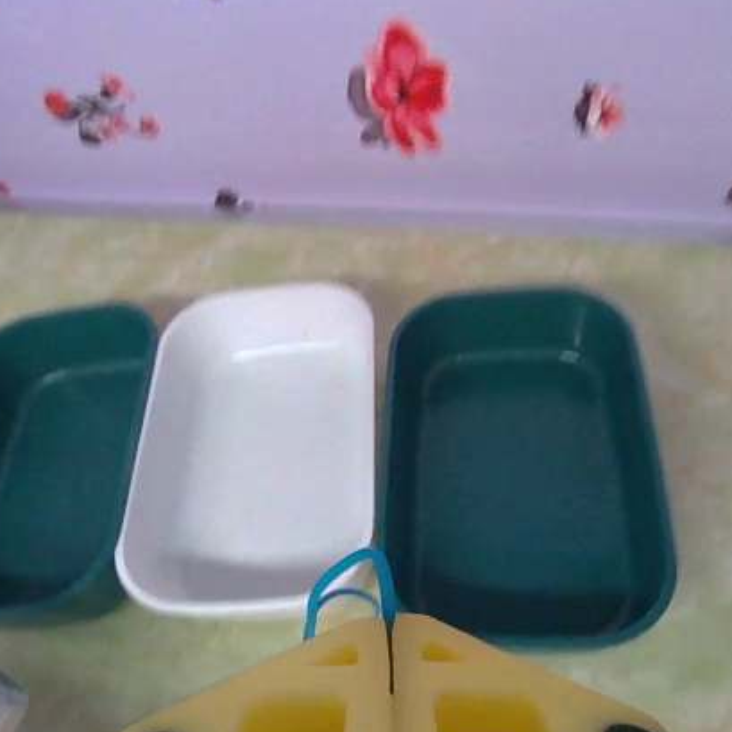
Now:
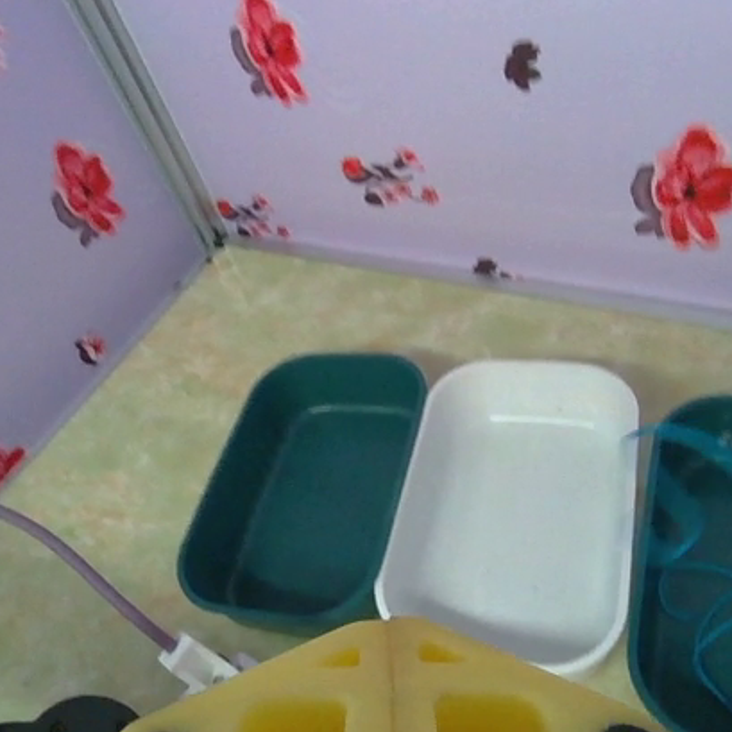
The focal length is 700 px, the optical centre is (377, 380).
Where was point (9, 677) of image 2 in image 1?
out of view
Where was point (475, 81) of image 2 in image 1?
out of view
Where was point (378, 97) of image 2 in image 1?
[61, 16]
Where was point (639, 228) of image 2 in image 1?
[365, 138]
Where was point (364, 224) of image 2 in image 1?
[87, 168]
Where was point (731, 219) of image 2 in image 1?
[446, 118]
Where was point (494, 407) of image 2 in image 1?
[237, 342]
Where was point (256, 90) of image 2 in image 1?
out of view
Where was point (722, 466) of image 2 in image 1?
[462, 363]
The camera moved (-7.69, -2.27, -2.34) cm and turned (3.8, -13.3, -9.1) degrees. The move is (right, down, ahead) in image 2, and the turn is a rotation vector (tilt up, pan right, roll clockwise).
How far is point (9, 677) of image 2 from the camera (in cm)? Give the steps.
Match in image 1: out of view, so can't triangulate
Depth ≈ 57.2 cm
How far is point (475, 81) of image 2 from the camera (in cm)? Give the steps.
Match in image 1: out of view, so can't triangulate
Depth ≈ 60.8 cm
